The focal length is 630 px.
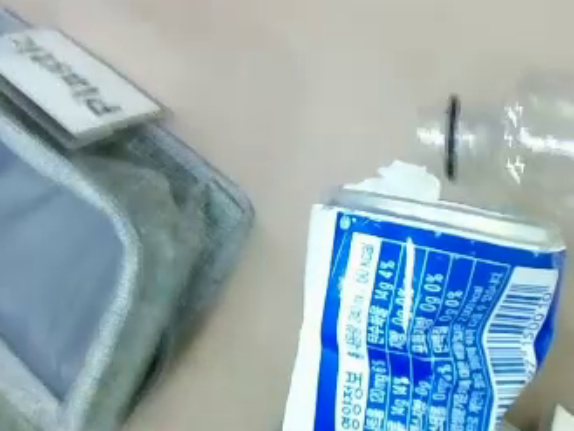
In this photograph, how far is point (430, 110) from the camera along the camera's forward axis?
0.331 metres

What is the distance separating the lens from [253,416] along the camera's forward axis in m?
0.369

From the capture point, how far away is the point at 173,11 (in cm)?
37.5

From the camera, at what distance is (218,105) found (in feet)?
1.206

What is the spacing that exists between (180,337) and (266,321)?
57 millimetres

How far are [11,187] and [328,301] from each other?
35.5 cm

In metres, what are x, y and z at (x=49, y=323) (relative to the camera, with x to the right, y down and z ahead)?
(-0.162, 0.069, 0.403)

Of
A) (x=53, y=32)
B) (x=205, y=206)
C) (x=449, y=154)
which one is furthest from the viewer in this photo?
(x=53, y=32)

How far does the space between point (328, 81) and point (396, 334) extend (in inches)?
9.94

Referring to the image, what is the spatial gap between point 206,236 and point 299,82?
0.102 metres

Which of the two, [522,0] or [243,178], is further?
[243,178]

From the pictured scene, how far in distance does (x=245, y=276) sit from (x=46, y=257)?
143 millimetres

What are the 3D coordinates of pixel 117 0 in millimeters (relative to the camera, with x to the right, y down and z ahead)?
(-113, -140, 387)

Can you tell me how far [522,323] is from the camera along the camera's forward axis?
110 millimetres

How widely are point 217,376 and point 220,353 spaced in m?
0.015

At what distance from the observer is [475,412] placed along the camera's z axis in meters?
0.111

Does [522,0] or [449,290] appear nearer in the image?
[449,290]

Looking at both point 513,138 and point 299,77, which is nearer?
point 513,138

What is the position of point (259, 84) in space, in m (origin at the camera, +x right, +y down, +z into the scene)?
(-0.017, -0.076, 0.360)

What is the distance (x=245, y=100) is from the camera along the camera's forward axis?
36.3 cm

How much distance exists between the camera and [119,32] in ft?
1.270

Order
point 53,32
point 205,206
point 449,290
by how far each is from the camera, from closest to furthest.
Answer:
point 449,290 → point 205,206 → point 53,32

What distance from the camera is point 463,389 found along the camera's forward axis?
0.365 feet
